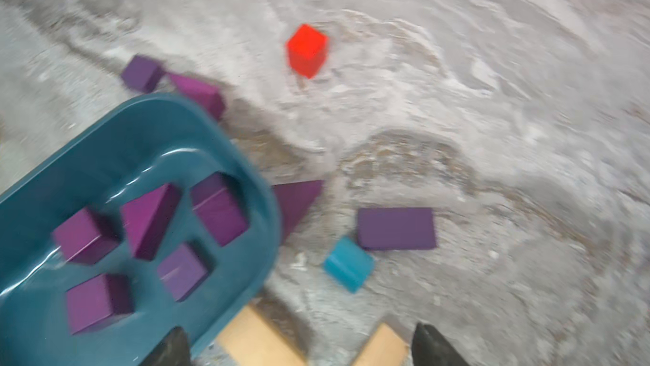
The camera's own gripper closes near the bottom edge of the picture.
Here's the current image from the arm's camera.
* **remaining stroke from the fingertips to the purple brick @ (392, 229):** 14.2 cm
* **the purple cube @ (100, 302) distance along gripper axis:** 9.8 cm
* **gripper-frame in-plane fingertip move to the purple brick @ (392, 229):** Right: 6.7 cm, down: 6.9 cm
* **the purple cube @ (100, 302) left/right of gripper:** Left
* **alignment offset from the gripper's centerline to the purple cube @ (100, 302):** Left: 14.7 cm, down: 9.7 cm
